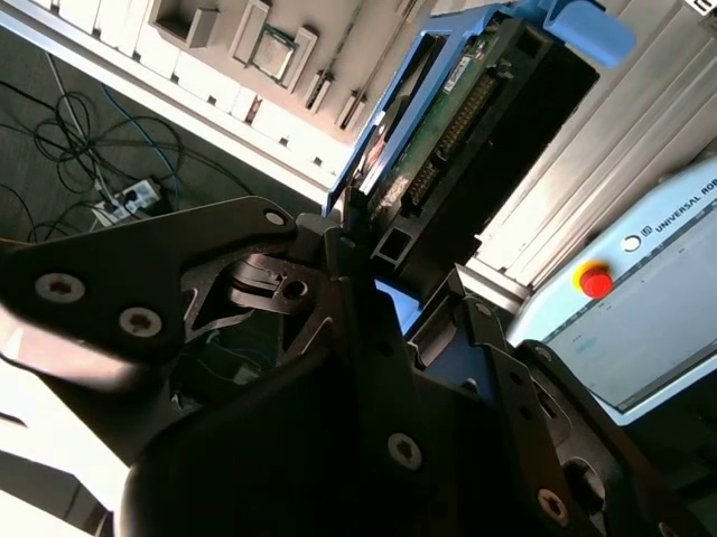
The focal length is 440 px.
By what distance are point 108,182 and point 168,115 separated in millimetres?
1043

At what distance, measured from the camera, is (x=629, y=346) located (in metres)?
0.50

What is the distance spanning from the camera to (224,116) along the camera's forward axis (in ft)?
1.43

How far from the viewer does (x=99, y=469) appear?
6.4 cm

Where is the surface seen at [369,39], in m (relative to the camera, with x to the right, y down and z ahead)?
(0.010, -0.199, 0.387)

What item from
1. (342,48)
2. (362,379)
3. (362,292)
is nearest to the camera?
(362,379)

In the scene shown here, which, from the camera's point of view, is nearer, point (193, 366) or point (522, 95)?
point (522, 95)

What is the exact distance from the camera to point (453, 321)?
12.8 centimetres

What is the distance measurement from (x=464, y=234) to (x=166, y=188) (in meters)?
1.35

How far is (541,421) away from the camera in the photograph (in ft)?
0.29

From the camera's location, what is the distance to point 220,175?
1.29m

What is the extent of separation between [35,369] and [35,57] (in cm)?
146.9

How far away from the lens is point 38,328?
61 mm

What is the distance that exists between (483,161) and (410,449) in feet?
0.26

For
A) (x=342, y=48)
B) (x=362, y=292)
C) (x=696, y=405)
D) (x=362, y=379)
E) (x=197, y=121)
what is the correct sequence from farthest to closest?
(x=696, y=405)
(x=197, y=121)
(x=342, y=48)
(x=362, y=292)
(x=362, y=379)

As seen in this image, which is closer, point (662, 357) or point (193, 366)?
point (662, 357)

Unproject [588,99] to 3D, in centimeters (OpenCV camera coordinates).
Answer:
(21.4, -15.5, 40.6)

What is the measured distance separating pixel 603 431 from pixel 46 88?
1511 millimetres

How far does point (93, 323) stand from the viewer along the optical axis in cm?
6.5

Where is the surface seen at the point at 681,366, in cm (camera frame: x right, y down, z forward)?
(36.9, 11.4, 49.9)

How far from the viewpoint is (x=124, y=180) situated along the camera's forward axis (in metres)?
1.31

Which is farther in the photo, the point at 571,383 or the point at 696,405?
the point at 696,405

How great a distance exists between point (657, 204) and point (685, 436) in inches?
66.53
